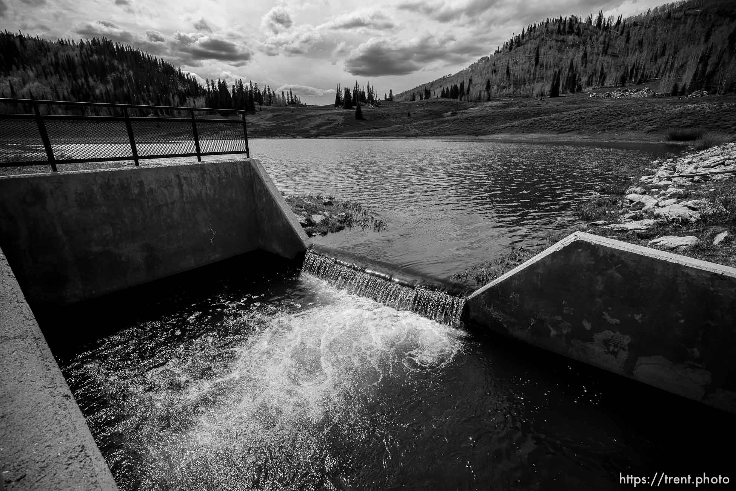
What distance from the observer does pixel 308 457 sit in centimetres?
503

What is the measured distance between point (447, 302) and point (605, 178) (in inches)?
936

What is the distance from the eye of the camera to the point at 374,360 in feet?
23.1

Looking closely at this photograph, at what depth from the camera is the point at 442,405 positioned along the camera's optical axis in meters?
5.90

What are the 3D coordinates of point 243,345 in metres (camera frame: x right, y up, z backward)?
(-2.88, -2.31, -7.63)

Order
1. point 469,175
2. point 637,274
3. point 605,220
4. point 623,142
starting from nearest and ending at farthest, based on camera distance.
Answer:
point 637,274 → point 605,220 → point 469,175 → point 623,142

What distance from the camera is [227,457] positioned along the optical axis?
16.5 ft

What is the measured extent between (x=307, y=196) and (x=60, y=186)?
39.2ft

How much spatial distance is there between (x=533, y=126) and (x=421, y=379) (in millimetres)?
84329

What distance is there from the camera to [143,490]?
459 centimetres

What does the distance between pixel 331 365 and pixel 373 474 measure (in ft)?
7.99

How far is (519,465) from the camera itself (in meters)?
4.87

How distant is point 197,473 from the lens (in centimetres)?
481

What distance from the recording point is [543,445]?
5.15 m

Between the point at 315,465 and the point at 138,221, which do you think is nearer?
the point at 315,465

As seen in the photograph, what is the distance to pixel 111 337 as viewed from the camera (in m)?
7.92

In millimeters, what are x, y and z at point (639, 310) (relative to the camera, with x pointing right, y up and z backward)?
(4640, -1108, -5652)

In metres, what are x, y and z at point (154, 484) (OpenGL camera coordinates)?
(-3.01, -3.38, -4.66)

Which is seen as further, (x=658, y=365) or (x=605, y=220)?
(x=605, y=220)

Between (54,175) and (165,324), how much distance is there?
4.69 meters

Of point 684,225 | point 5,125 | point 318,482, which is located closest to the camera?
point 318,482

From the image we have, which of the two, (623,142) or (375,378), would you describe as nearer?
(375,378)

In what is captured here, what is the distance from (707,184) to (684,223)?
6.87m
